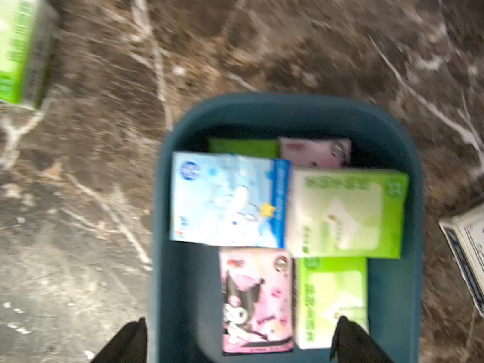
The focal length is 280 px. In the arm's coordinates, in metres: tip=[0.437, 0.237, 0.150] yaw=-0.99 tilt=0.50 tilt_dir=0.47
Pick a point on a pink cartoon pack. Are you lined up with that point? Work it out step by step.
Pink cartoon pack: at (256, 269)
Going straight down, the gripper lands at: (230, 254)
Offset right in the picture ≈ 0.018 m
Offset up in the picture ≈ -0.011 m
Picture right, in the arm's axes = (cos(yaw), sin(yaw)) = (cos(-0.99), sin(-0.99)) = (0.549, -0.836)
Picture up, in the arm's axes = (-sin(yaw), cos(yaw)) = (0.836, 0.549)
Move = offset right × picture right + offset up × picture up = 0.018 × (0.549, -0.836) + (-0.011) × (0.836, 0.549) = (0.001, -0.021) m
Target = tip + move = (0.437, 0.237) + (0.001, -0.021) = (0.438, 0.216) m
Length of the move = √(0.001² + (-0.021)²) = 0.021 m
Lined up (within 0.02 m)? 0.021 ≥ 0.02, so no
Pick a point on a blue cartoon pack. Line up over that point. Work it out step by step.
Blue cartoon pack: at (229, 196)
Going straight down, the gripper lands at: (230, 254)
Offset right in the picture ≈ -0.003 m
Offset up in the picture ≈ 0.040 m
Picture right, in the arm's axes = (cos(yaw), sin(yaw)) = (cos(-0.99), sin(-0.99)) = (0.549, -0.836)
Picture up, in the arm's axes = (-sin(yaw), cos(yaw)) = (0.836, 0.549)
Move = offset right × picture right + offset up × picture up = -0.003 × (0.549, -0.836) + 0.040 × (0.836, 0.549) = (0.032, 0.024) m
Target = tip + move = (0.437, 0.237) + (0.032, 0.024) = (0.469, 0.261) m
Length of the move = √(0.032² + 0.024²) = 0.040 m
Lined up before the move (within 0.02 m)? 0.040 ≥ 0.02, so no
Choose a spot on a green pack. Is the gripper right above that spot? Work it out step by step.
Green pack: at (2, 22)
Going straight down, the gripper lands at: (230, 254)
Offset right in the picture ≈ -0.158 m
Offset up in the picture ≈ 0.149 m
Picture right, in the arm's axes = (cos(yaw), sin(yaw)) = (cos(-0.99), sin(-0.99)) = (0.549, -0.836)
Picture up, in the arm's axes = (-sin(yaw), cos(yaw)) = (0.836, 0.549)
Move = offset right × picture right + offset up × picture up = -0.158 × (0.549, -0.836) + 0.149 × (0.836, 0.549) = (0.038, 0.214) m
Target = tip + move = (0.437, 0.237) + (0.038, 0.214) = (0.475, 0.451) m
Length of the move = √(0.038² + 0.214²) = 0.217 m
Lined up (within 0.02 m)? 0.217 ≥ 0.02, so no
